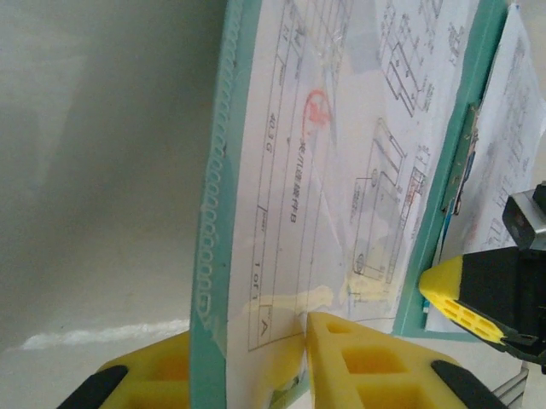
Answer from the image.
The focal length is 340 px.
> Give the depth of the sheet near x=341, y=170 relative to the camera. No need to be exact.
~15 cm
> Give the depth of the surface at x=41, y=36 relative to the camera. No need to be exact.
~9 cm
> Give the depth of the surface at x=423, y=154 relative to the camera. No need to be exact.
~23 cm
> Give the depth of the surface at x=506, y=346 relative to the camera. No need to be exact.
~23 cm
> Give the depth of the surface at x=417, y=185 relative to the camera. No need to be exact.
~23 cm
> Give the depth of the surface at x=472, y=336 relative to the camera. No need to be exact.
~36 cm
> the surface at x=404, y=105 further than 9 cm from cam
yes
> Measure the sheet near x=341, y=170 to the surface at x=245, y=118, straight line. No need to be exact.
~8 cm
